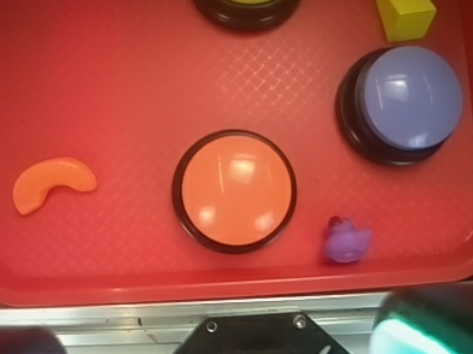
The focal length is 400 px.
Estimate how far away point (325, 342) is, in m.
0.27
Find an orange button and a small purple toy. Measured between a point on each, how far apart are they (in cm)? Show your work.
Orange button: at (234, 192), depth ≈ 25.9 cm
Small purple toy: at (345, 240), depth ≈ 27.6 cm
Offset across the image ≈ 8.4 cm
Depth offset = 27.6 − 25.9 = 1.7 cm
Distance = √(offset across the image² + depth offset²) = √(8.4² + 1.7²) = 8.6 cm
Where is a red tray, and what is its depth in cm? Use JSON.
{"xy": [104, 25], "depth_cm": 29.4}
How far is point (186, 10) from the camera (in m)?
0.30
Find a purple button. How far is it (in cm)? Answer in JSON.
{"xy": [410, 100], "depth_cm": 26.9}
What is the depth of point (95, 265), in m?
0.29
